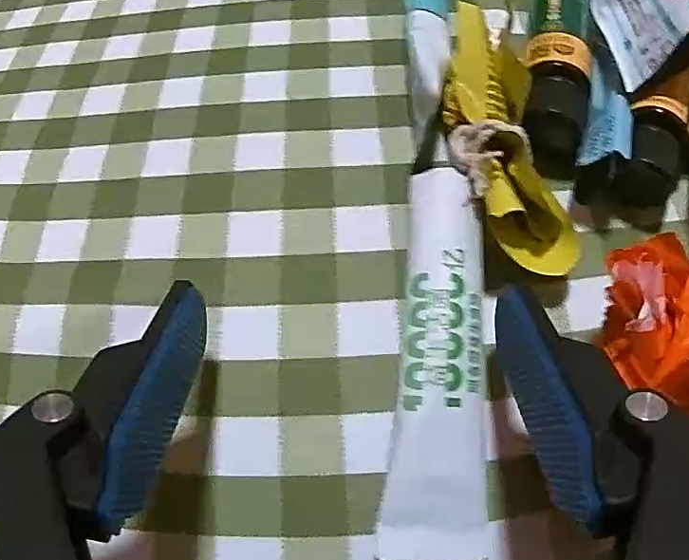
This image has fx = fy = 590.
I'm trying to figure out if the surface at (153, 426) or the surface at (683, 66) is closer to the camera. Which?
surface at (153, 426)

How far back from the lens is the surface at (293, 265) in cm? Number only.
15.1

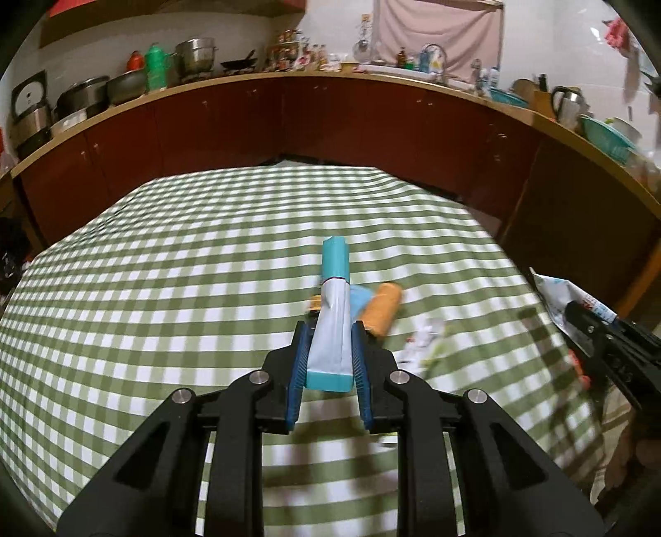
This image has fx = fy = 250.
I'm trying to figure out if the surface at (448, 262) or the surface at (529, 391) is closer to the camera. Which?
surface at (529, 391)

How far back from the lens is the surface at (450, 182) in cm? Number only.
154.0

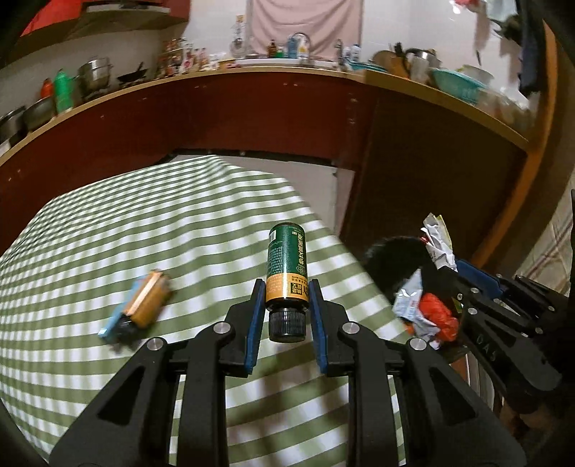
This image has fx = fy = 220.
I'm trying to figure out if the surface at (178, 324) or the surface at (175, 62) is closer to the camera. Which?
surface at (178, 324)

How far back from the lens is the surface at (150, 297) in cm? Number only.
15.0

